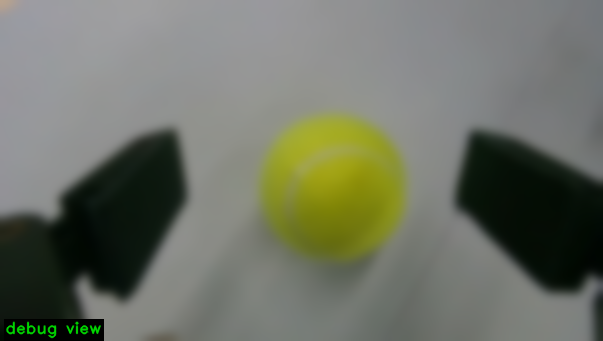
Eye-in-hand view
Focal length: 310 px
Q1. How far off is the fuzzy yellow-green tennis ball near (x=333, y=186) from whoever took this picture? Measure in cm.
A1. 11.2 cm

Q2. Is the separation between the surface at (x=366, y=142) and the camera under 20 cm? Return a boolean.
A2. True

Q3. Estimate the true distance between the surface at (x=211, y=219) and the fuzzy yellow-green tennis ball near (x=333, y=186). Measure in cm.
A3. 8.3 cm

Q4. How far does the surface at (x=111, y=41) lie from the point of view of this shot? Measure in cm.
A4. 19.6 cm

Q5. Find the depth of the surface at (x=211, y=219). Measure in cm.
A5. 16.6 cm

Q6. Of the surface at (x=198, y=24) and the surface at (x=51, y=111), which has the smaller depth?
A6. The surface at (x=51, y=111)

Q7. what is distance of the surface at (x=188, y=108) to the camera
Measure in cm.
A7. 18.5 cm

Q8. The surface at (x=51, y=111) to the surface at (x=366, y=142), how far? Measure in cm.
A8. 18.1 cm

